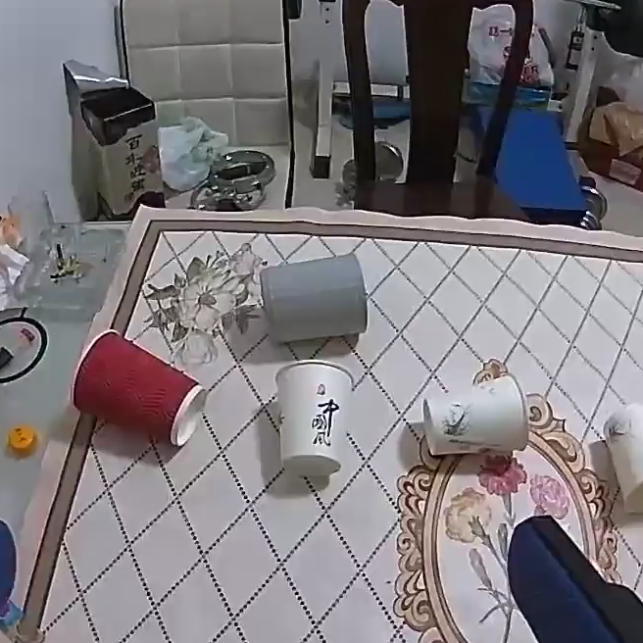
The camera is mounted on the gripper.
Q1. The red ribbed cup at pixel <130, 388>: which way does the white paper cup at pixel <484, 420> have to move to get there, right or left?
A1. left

Q2. left or right: which way does the red ribbed cup at pixel <130, 388> go to reach the grey cup at pixel <310, 300>?
A2. right

Q3. Is the grey cup at pixel <310, 300> narrow enough for the jaws at an opening of 4 cm? (Y/N)
A3. N

